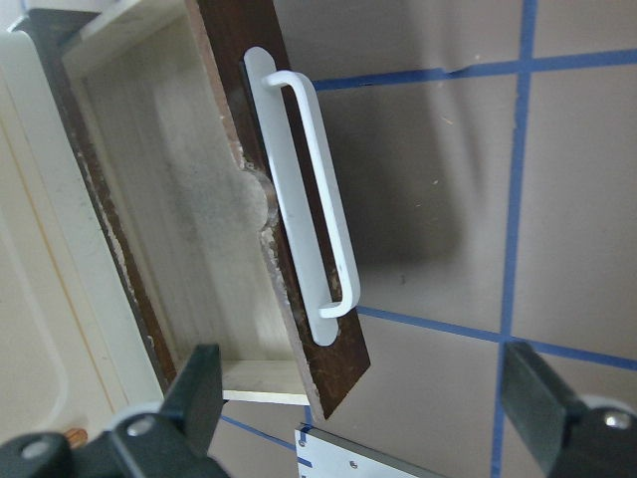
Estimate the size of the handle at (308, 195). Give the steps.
Real span ~ 15.8 cm
Opposite edges: (278, 72), (338, 317)
Span in the image = sqrt((338 - 278)**2 + (317 - 72)**2) = 252 px
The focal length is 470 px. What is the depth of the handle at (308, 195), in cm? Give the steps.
Depth = focal length * real span / span in the image = 470 * 15.8 / 252 = 29.5 cm
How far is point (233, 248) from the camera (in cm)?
40.1
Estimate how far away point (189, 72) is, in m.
0.36
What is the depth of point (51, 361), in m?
0.32
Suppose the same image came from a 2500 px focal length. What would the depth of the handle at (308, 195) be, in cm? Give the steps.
Depth = focal length * real span / span in the image = 2500 * 15.8 / 252 = 156.7 cm
